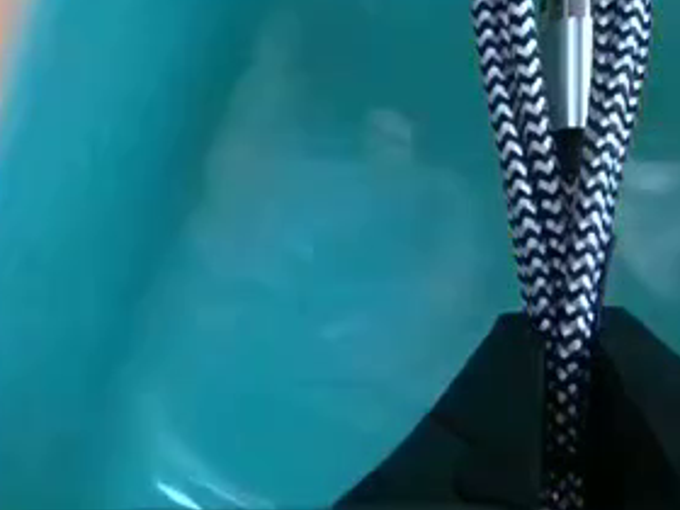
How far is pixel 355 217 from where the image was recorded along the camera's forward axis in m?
0.187

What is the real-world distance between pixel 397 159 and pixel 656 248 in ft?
0.210

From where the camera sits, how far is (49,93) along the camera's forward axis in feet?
0.620

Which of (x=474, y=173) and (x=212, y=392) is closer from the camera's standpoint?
(x=474, y=173)

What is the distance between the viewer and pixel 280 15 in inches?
6.78

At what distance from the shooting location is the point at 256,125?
18.3cm

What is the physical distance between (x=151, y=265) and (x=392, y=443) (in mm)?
75

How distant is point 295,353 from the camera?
20.4 centimetres

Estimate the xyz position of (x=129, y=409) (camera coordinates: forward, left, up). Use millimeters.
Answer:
(220, 53, -40)

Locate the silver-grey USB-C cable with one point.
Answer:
(564, 15)

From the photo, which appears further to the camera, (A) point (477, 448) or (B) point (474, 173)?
(B) point (474, 173)

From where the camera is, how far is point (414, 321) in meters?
0.194

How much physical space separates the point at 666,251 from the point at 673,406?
11.3 cm

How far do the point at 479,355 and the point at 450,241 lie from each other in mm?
97

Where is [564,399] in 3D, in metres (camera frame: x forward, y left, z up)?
(0.087, -0.026, -0.016)

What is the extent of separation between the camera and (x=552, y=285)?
0.299 ft

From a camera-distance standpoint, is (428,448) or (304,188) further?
(304,188)

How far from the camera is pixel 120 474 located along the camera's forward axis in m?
0.230
